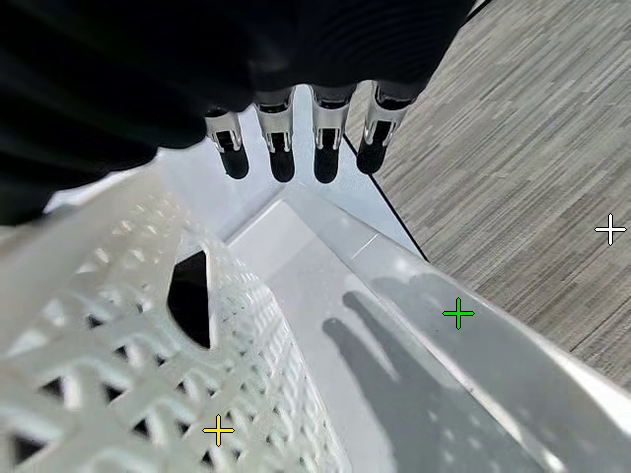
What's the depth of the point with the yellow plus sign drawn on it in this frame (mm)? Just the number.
81
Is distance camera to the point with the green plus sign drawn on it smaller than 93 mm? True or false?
False
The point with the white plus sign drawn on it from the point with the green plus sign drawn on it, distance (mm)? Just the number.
1059
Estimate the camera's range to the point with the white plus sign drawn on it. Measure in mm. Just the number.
863
